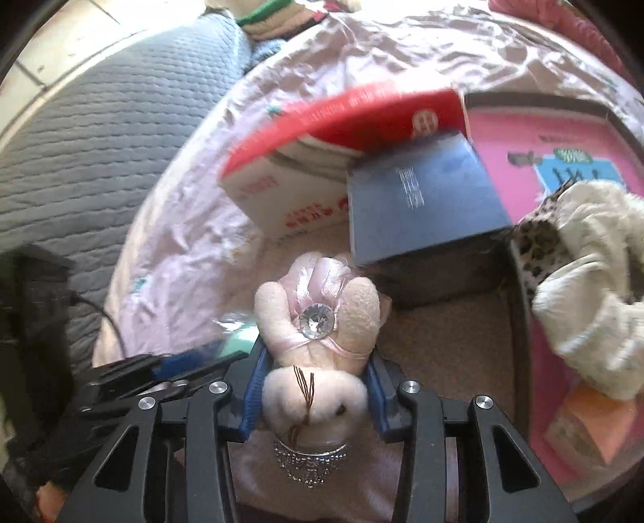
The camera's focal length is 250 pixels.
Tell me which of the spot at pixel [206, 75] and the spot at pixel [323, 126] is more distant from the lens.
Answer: spot at pixel [206, 75]
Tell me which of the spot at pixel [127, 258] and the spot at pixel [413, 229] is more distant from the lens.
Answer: spot at pixel [127, 258]
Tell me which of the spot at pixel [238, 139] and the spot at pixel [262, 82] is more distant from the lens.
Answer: spot at pixel [262, 82]
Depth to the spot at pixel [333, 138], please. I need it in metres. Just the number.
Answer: 0.132
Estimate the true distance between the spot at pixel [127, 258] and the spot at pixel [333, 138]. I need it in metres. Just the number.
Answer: 0.473
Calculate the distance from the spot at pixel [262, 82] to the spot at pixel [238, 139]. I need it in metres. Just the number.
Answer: 0.238
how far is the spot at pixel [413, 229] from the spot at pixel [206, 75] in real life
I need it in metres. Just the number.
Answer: 1.166
